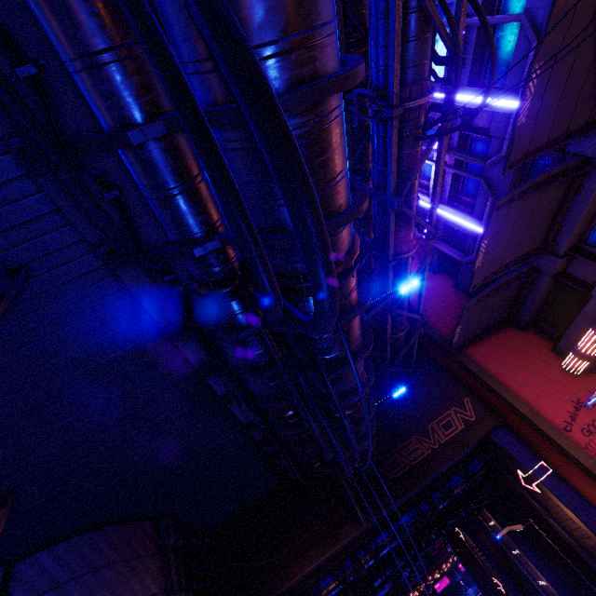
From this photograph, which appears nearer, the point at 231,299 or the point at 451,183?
the point at 231,299

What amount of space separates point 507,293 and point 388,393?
26.7ft

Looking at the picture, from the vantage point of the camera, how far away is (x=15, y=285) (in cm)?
420

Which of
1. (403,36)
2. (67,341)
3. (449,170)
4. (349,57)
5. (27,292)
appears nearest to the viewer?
(349,57)

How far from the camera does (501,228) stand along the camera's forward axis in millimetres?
10680

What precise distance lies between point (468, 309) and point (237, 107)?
13.5 metres

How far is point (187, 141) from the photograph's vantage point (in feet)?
11.9

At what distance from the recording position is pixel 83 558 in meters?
8.39

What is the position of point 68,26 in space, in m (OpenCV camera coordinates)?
(-2.01, -2.37, 2.60)

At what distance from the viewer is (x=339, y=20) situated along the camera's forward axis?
25.2ft

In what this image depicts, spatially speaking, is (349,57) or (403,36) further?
(403,36)

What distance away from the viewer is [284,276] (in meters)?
4.60

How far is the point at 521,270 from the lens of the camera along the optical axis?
1372 cm

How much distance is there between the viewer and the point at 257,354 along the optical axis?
20.7 feet

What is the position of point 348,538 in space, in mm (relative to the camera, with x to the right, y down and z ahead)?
(2238, 10615, 13141)

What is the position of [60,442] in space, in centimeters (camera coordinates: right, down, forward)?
(-542, 330, 679)

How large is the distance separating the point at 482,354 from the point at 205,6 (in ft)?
59.2

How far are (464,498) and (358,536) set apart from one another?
7036 mm

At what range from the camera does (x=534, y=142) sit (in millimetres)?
8695

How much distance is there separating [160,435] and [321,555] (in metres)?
9.80

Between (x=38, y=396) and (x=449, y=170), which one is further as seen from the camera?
(x=449, y=170)

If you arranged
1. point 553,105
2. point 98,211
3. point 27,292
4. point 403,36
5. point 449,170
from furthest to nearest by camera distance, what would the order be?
point 449,170 > point 553,105 > point 403,36 > point 27,292 > point 98,211

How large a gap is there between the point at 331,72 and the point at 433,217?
885cm
